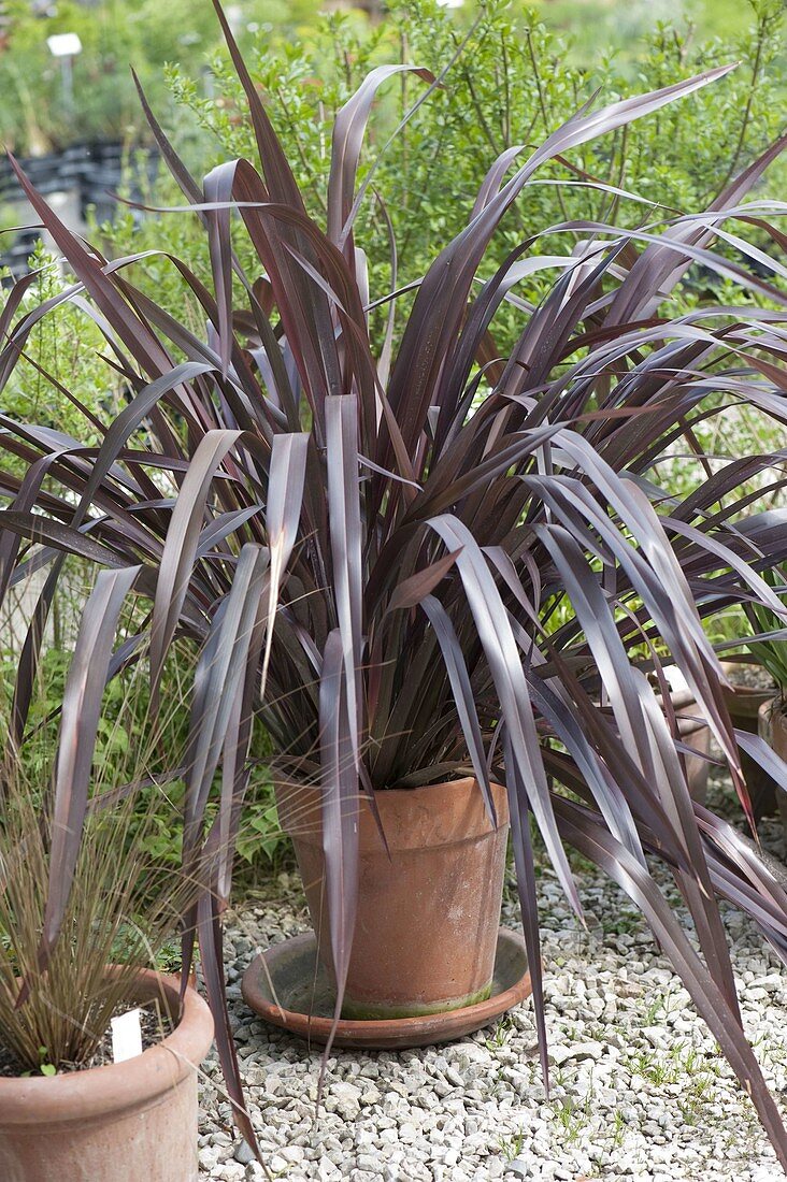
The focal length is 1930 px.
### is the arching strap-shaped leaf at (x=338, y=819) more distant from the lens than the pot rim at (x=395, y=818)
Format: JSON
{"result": false}

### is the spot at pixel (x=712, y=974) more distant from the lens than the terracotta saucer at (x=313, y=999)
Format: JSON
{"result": false}

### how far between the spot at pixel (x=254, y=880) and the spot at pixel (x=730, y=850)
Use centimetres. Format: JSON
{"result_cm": 104.8}

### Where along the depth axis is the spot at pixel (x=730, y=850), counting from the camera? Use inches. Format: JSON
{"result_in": 97.9}

